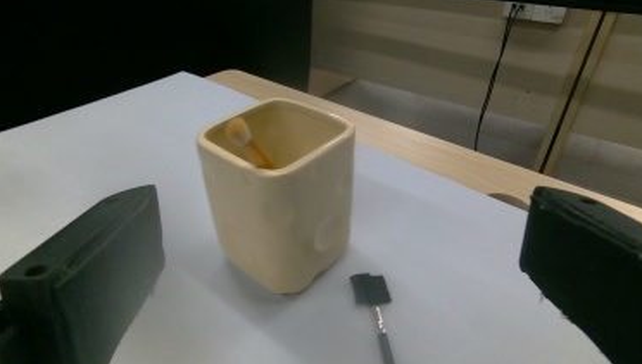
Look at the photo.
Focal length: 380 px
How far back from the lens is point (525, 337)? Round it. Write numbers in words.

ten inches

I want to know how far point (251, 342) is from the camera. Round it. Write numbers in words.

nine inches

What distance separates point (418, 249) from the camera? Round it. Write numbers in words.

twelve inches

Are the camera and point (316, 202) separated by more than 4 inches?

yes

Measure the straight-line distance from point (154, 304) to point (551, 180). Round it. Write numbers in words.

sixteen inches

